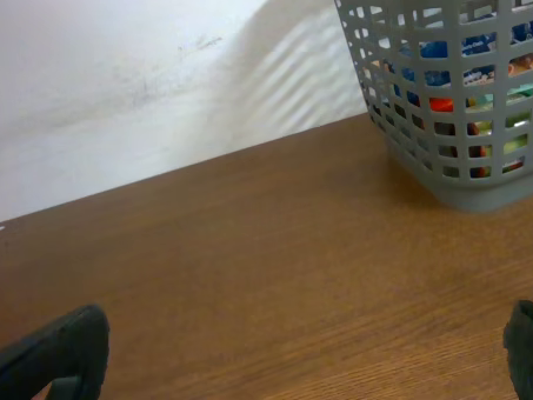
- How far across, left or right, is the basket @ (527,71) from the jaws (meters)? Reply in plain English.
- 0.15 meters to the right.
- how far till the fingertips are even with the basket
[meters] Reply in plain English.
- Around 0.22 meters forward.
- Going by the picture from the wrist, should the gripper shift up or shift down to point at the basket? Reply in plain English.
- I'd say up.
